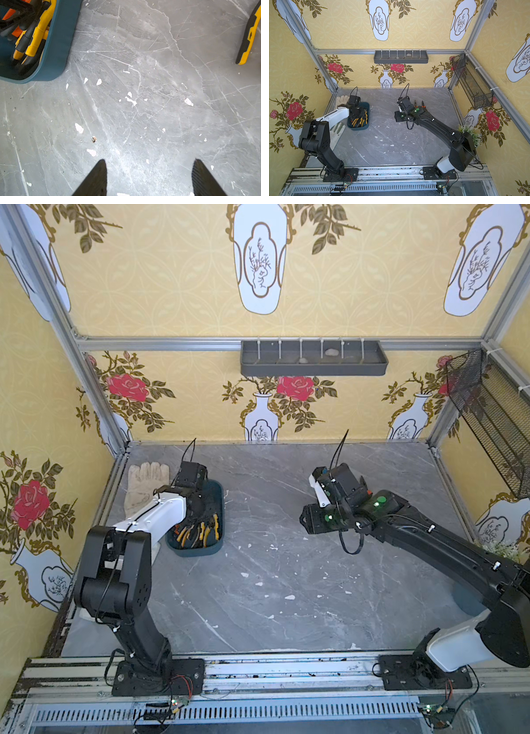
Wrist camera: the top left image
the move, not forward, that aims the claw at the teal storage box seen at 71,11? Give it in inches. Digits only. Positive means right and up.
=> [-5.6, 2.1]
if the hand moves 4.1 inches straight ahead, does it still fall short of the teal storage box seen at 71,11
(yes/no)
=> yes
